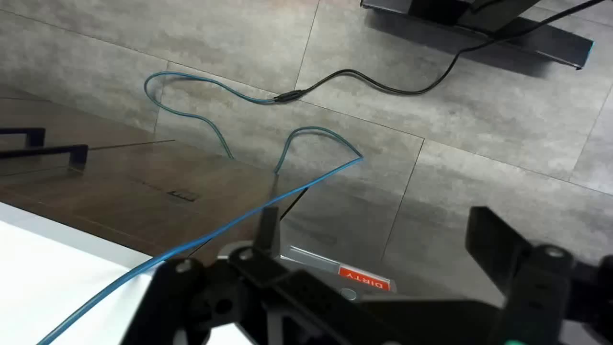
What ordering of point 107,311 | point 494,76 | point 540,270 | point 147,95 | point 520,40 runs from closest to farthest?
1. point 540,270
2. point 107,311
3. point 520,40
4. point 494,76
5. point 147,95

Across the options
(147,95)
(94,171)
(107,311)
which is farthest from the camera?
(147,95)

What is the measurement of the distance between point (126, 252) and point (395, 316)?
15.28 inches

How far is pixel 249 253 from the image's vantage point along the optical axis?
0.379ft

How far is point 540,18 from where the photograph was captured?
3.468 feet

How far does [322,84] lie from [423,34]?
346 millimetres

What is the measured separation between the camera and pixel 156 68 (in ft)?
4.003

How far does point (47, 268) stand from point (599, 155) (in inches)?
54.17

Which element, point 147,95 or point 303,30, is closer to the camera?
point 303,30

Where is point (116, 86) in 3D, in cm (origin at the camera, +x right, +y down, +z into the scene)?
(-68.6, -31.3, 125.0)

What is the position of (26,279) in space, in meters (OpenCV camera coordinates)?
(-0.300, 0.111, 0.373)

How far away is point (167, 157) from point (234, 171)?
7.33 inches

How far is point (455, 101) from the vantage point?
3.661 feet

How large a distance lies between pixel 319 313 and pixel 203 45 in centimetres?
125.0

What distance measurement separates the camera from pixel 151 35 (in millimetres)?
1206

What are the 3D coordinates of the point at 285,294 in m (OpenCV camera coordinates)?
(-0.006, 0.030, 0.089)

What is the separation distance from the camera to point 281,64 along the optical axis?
3.806ft

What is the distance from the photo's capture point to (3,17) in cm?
127.2

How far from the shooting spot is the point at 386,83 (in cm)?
112.9

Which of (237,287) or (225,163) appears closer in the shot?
(237,287)

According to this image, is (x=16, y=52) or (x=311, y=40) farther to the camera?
(x=16, y=52)

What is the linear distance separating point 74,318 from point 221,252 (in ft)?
0.659

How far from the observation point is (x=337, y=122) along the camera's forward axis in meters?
1.165
